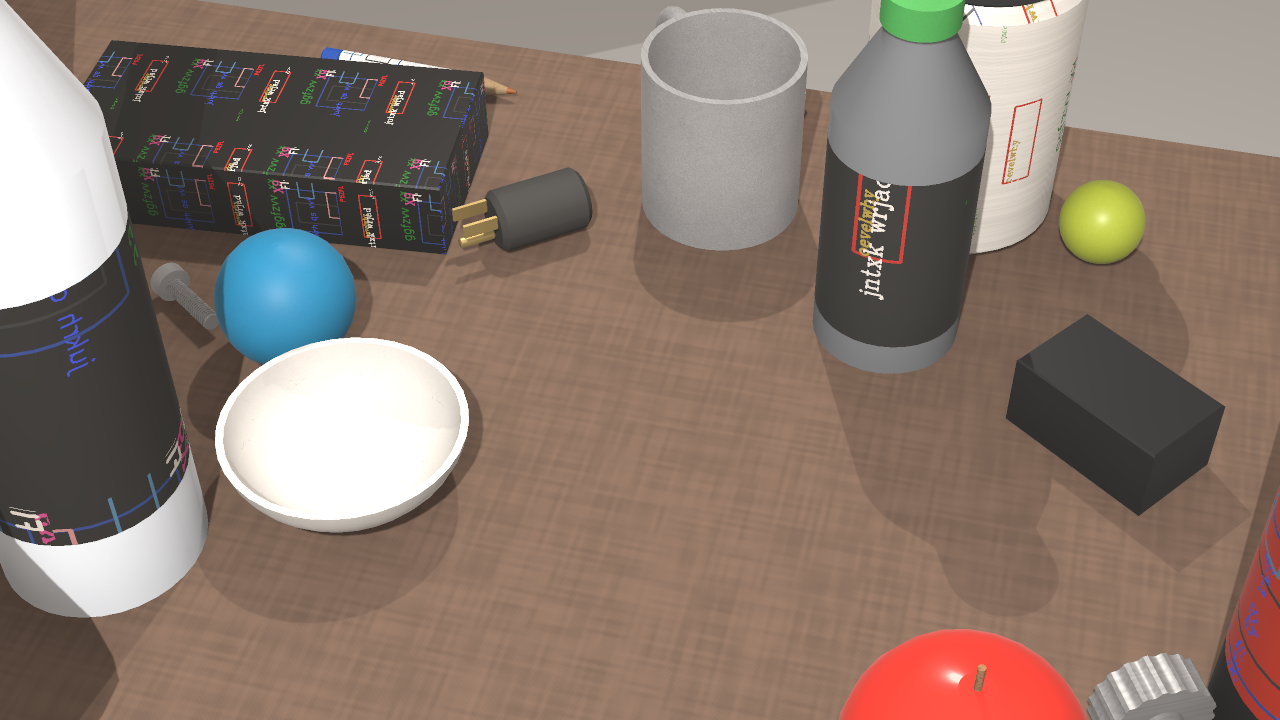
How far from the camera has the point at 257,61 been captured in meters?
0.838

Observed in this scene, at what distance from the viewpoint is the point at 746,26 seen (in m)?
0.794

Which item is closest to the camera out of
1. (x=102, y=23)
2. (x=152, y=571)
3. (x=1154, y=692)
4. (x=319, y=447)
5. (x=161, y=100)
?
(x=1154, y=692)

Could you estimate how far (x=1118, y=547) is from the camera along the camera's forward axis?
67.5 cm

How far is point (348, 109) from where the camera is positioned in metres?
0.811

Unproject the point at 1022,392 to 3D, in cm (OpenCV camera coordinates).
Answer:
(14.9, 1.3, 70.6)

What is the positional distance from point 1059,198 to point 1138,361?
0.144 metres

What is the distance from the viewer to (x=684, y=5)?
2147mm

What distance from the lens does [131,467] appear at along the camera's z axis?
24.29 inches

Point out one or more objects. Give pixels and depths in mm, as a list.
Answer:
- mug (721, 146): 758 mm
- ball (283, 293): 706 mm

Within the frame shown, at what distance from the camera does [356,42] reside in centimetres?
91.5

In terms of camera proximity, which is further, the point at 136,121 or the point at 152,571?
the point at 136,121

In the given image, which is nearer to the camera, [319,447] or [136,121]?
[319,447]

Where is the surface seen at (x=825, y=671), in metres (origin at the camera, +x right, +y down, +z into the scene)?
(0.065, 0.109, 0.635)

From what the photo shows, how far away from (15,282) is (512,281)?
0.273 m

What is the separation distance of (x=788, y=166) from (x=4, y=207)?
359 millimetres

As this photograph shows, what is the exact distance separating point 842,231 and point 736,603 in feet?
0.499

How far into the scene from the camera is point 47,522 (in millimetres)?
618
